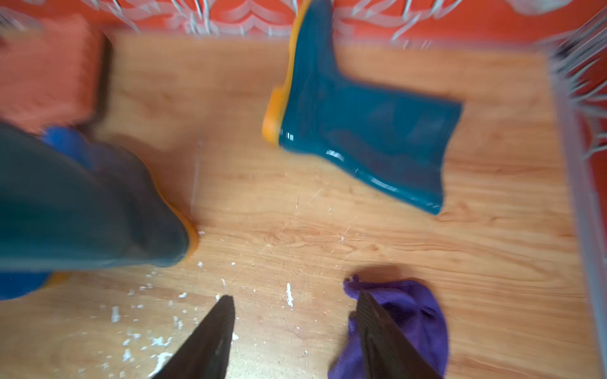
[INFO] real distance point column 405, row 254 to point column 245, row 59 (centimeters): 42.0
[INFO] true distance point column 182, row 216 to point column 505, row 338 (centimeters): 46.5
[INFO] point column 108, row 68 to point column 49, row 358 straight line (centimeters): 47.2
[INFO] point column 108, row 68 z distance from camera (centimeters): 43.0
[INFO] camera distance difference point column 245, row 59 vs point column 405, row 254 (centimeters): 10.8
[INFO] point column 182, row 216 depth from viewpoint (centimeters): 33.1
